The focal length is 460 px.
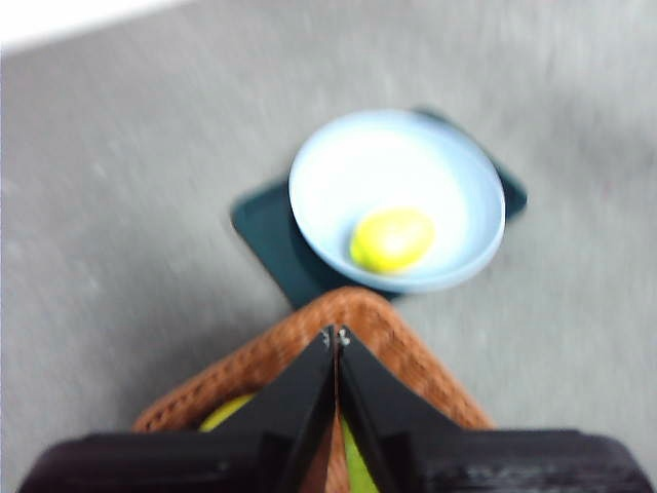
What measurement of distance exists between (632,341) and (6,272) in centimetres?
54.7

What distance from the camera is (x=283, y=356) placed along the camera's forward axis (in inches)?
12.80

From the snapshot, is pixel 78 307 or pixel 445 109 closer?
pixel 78 307

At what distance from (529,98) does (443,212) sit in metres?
0.232

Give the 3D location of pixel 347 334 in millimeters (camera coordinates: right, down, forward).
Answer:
(3, 23, 125)

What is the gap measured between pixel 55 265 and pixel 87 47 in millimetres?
308

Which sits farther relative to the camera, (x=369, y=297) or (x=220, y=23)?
(x=220, y=23)

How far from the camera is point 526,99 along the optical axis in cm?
58.3

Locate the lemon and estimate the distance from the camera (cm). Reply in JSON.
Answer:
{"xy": [392, 237], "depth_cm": 38.0}

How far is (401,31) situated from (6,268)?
0.541 metres

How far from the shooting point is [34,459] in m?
0.325

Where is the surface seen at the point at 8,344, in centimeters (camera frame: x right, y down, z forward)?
(-25.8, 7.7, 36.7)

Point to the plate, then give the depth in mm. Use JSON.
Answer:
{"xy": [339, 174], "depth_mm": 480}

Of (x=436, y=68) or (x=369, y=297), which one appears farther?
(x=436, y=68)

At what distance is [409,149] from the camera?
50.6cm

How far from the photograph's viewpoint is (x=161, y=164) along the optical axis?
480mm

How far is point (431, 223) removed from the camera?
1.312 feet

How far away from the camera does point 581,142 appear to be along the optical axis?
0.549 m

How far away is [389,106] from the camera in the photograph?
55.7 centimetres
